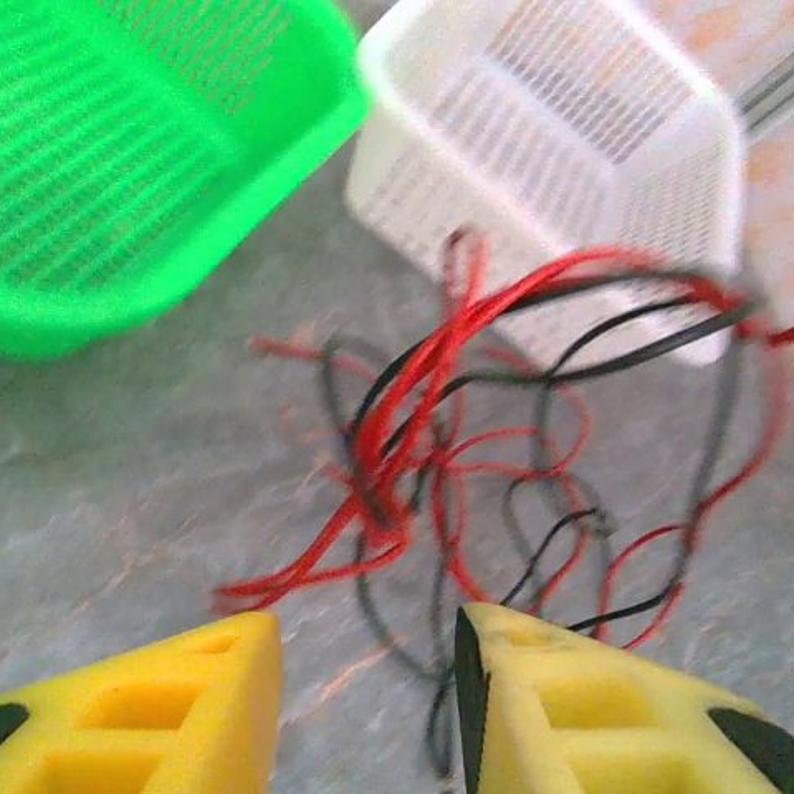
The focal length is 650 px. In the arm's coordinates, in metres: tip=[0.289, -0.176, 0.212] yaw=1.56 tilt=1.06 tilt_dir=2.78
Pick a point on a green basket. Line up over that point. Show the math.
Green basket: at (57, 161)
Going straight down, the gripper lands at: (105, 715)
Offset right in the picture ≈ -0.072 m
Offset up in the picture ≈ 0.253 m
Picture right, in the arm's axes = (cos(yaw), sin(yaw)) = (cos(1.56), sin(1.56)) = (0.011, 1.000)
Picture up, in the arm's axes = (-sin(yaw), cos(yaw)) = (-1.000, 0.011)
Move = offset right · picture right + offset up · picture up = -0.072 · (0.011, 1.000) + 0.253 · (-1.000, 0.011) = (-0.254, -0.069) m
Goal = tip + move = (0.289, -0.176) + (-0.254, -0.069) = (0.035, -0.245) m
Length of the move = √((-0.254)² + (-0.069)²) = 0.263 m
Already lined up (within 0.02 m)? 0.263 ≥ 0.02, so no
